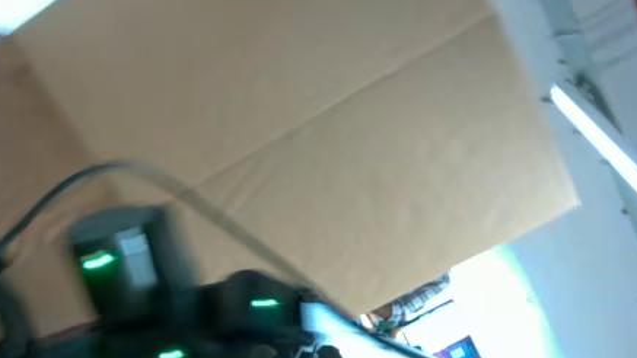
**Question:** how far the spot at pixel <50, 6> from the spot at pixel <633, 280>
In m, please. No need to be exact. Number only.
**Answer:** 4.27

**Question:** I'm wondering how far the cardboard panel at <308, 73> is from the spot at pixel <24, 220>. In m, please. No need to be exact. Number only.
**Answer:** 0.52

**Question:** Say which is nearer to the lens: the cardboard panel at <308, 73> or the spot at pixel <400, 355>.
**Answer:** spot at pixel <400, 355>

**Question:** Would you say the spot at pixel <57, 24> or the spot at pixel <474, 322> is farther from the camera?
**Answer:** spot at pixel <474, 322>

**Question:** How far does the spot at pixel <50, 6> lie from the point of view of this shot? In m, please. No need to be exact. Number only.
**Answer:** 0.83

